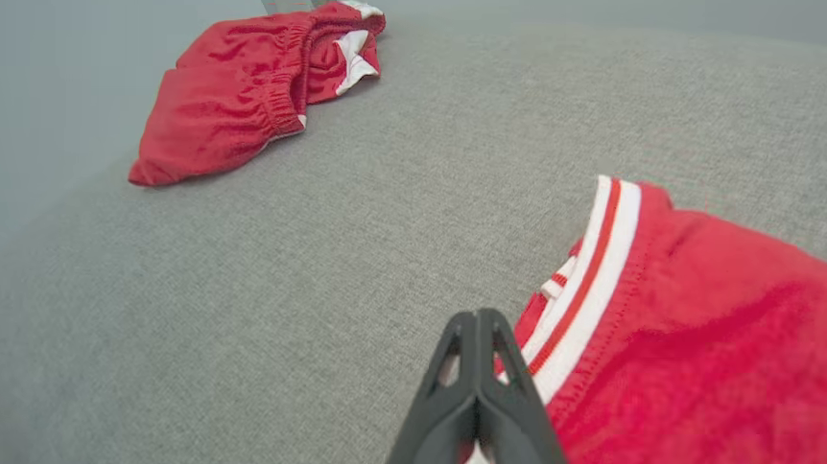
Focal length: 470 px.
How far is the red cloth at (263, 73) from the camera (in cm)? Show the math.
Physical size: about 21.2 cm
Opposite edges: (140, 143), (377, 10)
Size in the image = sqrt((377 - 140)^2 + (143 - 10)^2) = 272 px
Distance = focal length * physical size / size in the image = 470 * 21.2 / 272 = 36.6 cm
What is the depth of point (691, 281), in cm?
13.9
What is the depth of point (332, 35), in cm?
36.6
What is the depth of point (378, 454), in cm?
16.0
